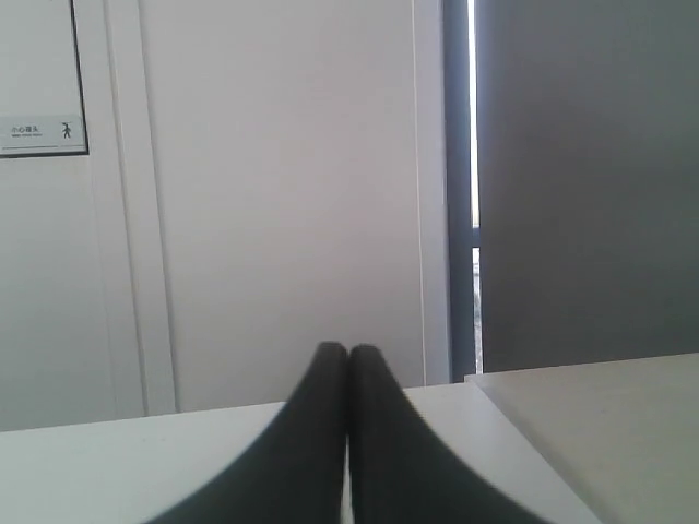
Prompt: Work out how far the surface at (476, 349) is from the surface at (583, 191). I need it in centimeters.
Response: 35.1 cm

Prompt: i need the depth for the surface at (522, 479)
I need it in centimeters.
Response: 52.3 cm

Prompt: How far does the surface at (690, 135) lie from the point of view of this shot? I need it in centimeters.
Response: 96.6 cm

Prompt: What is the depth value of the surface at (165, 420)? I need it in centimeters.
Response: 71.8 cm

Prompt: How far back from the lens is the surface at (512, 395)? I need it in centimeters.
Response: 71.9 cm

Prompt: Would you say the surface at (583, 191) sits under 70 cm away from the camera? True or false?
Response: False

